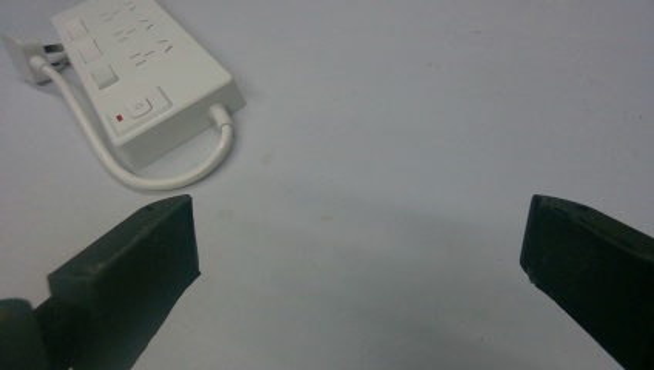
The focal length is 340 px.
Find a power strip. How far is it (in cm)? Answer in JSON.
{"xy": [155, 80], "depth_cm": 23.2}
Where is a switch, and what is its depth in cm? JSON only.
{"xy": [87, 47], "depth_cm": 27.0}
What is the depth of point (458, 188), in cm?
18.3
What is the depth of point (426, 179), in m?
0.19
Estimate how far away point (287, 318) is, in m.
0.16
